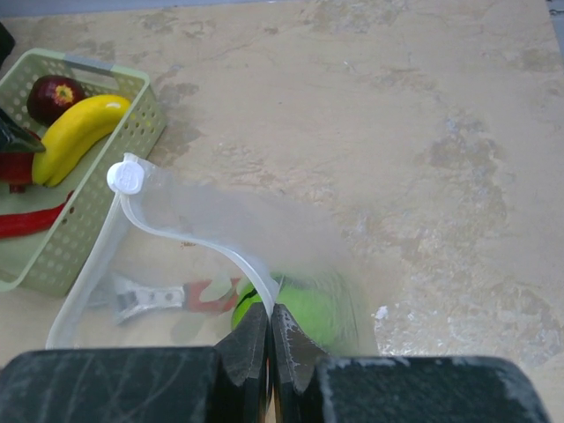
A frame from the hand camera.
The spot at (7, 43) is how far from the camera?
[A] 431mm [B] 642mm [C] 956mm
B

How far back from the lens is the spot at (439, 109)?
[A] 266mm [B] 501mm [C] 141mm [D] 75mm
B

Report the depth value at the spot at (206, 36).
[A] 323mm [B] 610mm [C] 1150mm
B

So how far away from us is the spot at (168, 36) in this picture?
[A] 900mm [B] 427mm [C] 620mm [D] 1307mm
C

